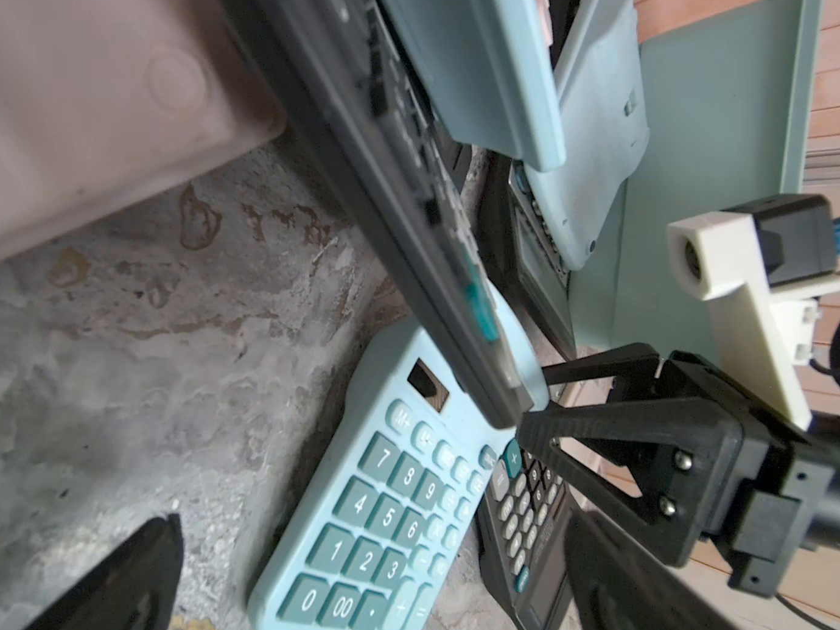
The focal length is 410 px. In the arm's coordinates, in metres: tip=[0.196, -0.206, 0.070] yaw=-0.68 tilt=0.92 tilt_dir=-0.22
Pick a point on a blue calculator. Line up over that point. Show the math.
Blue calculator: pixel (353, 575)
Where the gripper would land: (240, 452)
Gap right in the image ≈ 0.032 m
Gap up in the image ≈ -0.049 m
Image right, in the arm's axes = (cos(yaw), sin(yaw)) = (cos(-0.68), sin(-0.68)) = (0.778, -0.629)
Image up, in the arm's axes = (-sin(yaw), cos(yaw)) = (0.629, 0.778)
Move = gap right × image right + gap up × image up = 0.032 × (0.778, -0.629) + (-0.049) × (0.629, 0.778) = (-0.006, -0.058) m
Goal = tip + move = (0.196, -0.206) + (-0.006, -0.058) = (0.190, -0.264) m
Length of the move = √((-0.006)² + (-0.058)²) = 0.058 m
Lined up already (within 0.02 m)? 0.058 ≥ 0.02, so no
